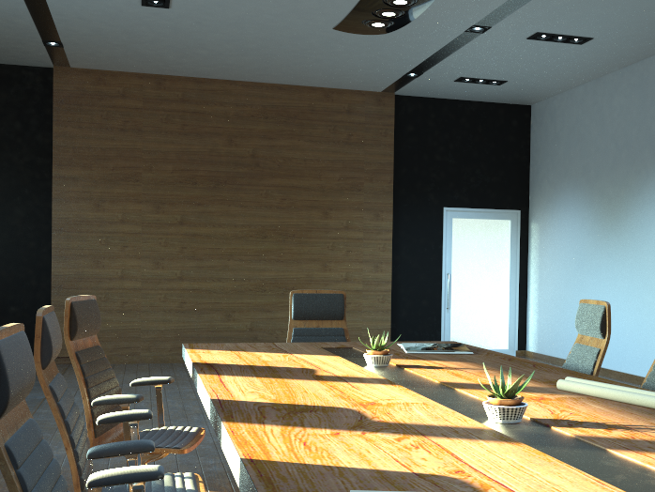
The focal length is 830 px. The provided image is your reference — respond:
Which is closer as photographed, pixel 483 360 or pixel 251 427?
pixel 251 427

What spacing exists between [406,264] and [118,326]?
156 inches

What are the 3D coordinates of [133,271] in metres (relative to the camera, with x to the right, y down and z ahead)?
(-2.47, 0.34, 10.83)

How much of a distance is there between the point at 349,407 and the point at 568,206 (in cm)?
877

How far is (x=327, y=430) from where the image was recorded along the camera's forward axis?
96.8 inches

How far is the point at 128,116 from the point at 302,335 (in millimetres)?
6090

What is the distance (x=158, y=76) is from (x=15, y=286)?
3.19 m

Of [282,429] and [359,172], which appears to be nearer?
[282,429]

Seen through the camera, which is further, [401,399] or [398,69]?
[398,69]

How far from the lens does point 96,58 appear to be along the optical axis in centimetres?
1023

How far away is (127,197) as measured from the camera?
35.6 feet

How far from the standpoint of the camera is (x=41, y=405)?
24.9 ft

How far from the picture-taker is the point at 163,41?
9.36 meters

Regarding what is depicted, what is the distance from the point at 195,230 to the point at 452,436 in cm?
890

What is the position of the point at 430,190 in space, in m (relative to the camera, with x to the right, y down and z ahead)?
(1.46, -0.79, 11.81)

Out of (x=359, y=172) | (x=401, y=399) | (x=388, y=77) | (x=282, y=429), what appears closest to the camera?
(x=282, y=429)

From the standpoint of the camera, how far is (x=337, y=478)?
74.7 inches

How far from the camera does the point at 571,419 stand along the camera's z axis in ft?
8.73

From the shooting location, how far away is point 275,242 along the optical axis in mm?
11229

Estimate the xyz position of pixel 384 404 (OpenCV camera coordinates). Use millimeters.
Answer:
(202, 565, 2941)

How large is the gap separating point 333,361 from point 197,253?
6.95 meters

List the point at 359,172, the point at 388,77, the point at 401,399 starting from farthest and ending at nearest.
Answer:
the point at 359,172, the point at 388,77, the point at 401,399

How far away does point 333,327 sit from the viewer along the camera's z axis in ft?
19.0
